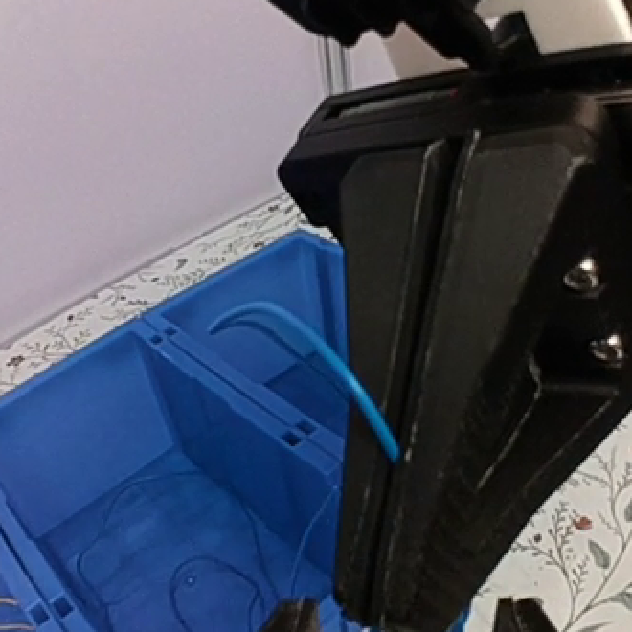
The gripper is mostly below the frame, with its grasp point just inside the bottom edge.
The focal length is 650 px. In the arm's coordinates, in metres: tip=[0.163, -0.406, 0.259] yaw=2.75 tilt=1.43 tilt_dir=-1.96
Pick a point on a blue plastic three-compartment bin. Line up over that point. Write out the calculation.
Blue plastic three-compartment bin: pixel (150, 487)
Where the gripper would land: (408, 626)
Offset right in the picture: about -0.191 m
Offset up in the picture: about 0.236 m
Picture right, in the arm's axes = (cos(yaw), sin(yaw)) = (cos(2.75), sin(2.75)) = (-0.924, 0.382)
Picture up, in the arm's axes = (-sin(yaw), cos(yaw)) = (-0.382, -0.924)
Move = offset right * picture right + offset up * picture up = -0.191 * (-0.924, 0.382) + 0.236 * (-0.382, -0.924) = (0.086, -0.291) m
Goal = tip + move = (0.163, -0.406) + (0.086, -0.291) = (0.249, -0.697) m
Distance to move = sqrt(0.086^2 + (-0.291)^2) = 0.303 m
Lined up before the move (within 0.02 m)? 0.303 >= 0.02, so no
